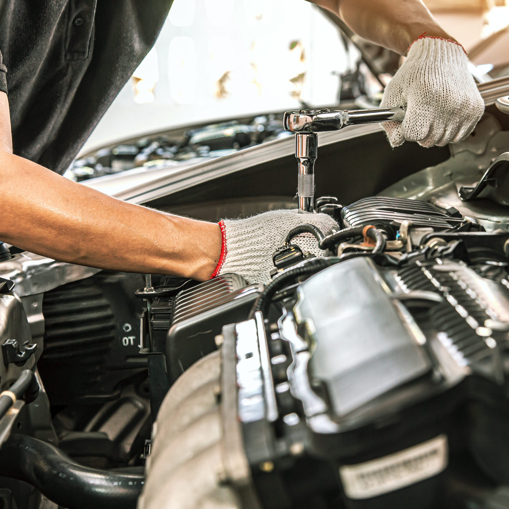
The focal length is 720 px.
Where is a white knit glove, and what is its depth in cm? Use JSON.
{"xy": [265, 240], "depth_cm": 82.7}
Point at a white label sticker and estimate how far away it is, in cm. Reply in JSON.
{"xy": [395, 469], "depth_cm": 49.6}
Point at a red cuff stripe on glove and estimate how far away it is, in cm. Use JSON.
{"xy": [441, 39], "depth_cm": 97.2}
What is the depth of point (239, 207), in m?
1.07
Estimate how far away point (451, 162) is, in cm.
109.3
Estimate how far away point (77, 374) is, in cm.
93.6
